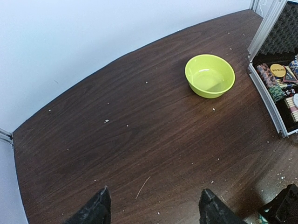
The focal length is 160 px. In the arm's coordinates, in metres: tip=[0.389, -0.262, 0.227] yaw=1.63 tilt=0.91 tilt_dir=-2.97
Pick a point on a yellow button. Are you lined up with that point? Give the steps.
Yellow button: pixel (278, 70)
Spot straight below the gripper: (169, 193)
Error right in the picture ≈ 0.315 m
Error up in the picture ≈ 0.261 m
Picture right, in the arm's axes = (cos(yaw), sin(yaw)) = (cos(1.63), sin(1.63)) = (-0.059, 0.998)
Picture up, in the arm's axes = (-sin(yaw), cos(yaw)) = (-0.998, -0.059)
Move = error right × picture right + error up × picture up = 0.315 × (-0.059, 0.998) + 0.261 × (-0.998, -0.059) = (-0.279, 0.299) m
New position = tip + move = (0.389, -0.262) + (-0.279, 0.299) = (0.110, 0.037) m
Length of the move = √((-0.279)² + 0.299²) = 0.409 m
Lined up (within 0.02 m)? 0.409 ≥ 0.02, so no
